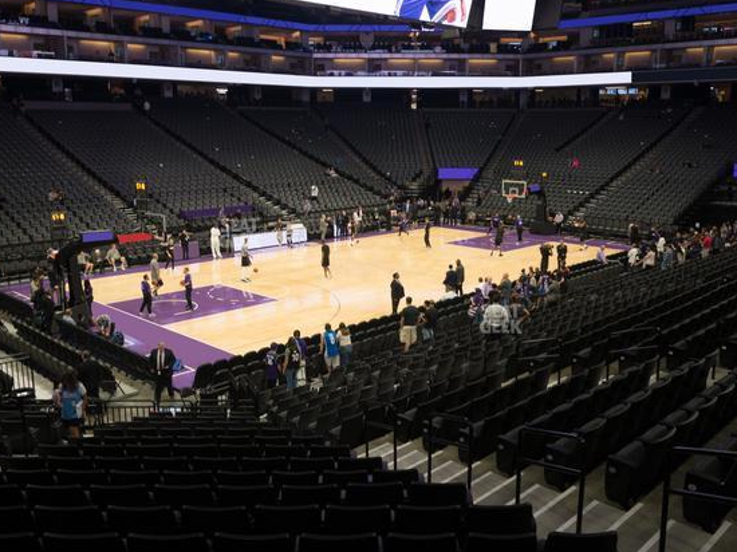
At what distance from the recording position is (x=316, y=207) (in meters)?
37.8

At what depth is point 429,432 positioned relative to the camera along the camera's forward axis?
718cm

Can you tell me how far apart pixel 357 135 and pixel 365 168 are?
410 centimetres

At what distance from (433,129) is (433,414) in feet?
143

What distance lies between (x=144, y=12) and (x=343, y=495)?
141 feet

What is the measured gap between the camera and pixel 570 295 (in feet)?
65.5

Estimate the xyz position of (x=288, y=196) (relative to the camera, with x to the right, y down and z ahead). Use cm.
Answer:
(-460, -461, 3767)

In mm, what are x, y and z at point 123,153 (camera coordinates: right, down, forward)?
(-13262, -6654, 35356)

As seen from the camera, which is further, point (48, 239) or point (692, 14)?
point (692, 14)

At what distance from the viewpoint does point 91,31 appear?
1464 inches

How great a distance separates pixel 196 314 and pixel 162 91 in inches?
1118

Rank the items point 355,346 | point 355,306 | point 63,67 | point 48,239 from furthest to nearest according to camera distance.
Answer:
point 63,67, point 48,239, point 355,306, point 355,346

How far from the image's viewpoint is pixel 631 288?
18.3 m

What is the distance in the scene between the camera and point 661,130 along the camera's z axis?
4146 cm

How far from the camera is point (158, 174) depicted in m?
34.8

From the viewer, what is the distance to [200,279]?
25.4 metres

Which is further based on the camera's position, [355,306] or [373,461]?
[355,306]

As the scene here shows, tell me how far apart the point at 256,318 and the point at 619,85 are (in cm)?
3478

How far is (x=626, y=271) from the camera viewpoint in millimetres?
24070

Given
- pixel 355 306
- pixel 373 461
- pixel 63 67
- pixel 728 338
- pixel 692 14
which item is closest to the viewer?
pixel 373 461

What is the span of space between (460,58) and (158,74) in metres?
23.8

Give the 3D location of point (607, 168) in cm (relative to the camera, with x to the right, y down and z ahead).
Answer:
(1477, -666, 4009)

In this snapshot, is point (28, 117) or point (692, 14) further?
point (692, 14)
